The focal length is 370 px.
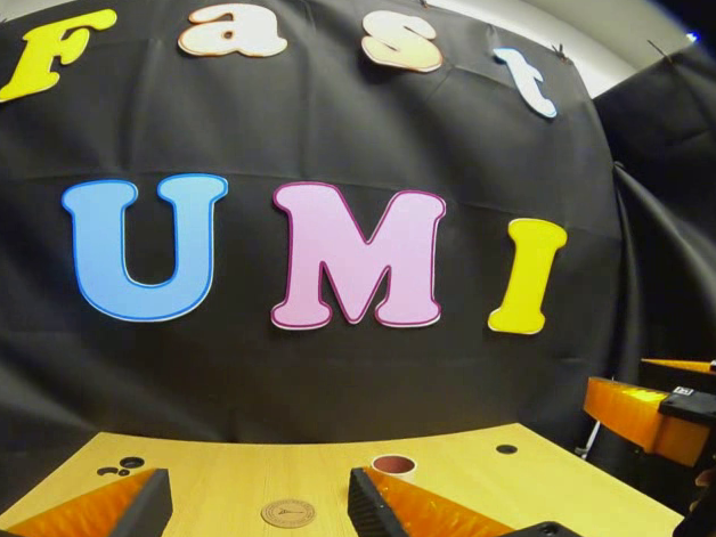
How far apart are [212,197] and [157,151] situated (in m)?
0.162

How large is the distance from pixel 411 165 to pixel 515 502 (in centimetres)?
77.6

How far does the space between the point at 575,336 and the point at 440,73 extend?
848 millimetres

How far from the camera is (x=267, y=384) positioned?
27.62 inches

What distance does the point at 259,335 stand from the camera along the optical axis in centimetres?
68.9

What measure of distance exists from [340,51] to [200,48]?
0.318m

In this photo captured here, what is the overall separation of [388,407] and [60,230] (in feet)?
2.701

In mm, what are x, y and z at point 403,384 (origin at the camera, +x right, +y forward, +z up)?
(111, 777, -287)

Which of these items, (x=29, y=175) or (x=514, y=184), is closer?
(x=29, y=175)

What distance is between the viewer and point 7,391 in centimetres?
45.4

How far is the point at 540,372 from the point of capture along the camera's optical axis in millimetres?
881

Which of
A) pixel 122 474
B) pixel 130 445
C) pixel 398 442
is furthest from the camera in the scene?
pixel 398 442

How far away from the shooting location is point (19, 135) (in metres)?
0.485

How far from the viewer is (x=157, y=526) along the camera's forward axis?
9.1 cm

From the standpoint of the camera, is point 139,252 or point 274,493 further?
point 139,252

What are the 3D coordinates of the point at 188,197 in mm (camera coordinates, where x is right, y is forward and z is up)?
(-309, 624, 160)

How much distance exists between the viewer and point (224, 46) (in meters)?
0.648

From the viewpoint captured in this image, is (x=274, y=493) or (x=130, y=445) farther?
(x=130, y=445)

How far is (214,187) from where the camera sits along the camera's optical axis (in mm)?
641

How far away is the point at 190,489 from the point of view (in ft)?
1.591

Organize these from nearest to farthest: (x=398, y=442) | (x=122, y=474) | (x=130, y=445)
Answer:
1. (x=122, y=474)
2. (x=130, y=445)
3. (x=398, y=442)

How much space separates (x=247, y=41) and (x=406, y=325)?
808mm

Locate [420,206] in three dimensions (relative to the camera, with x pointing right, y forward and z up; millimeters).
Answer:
(138, 774, 150)
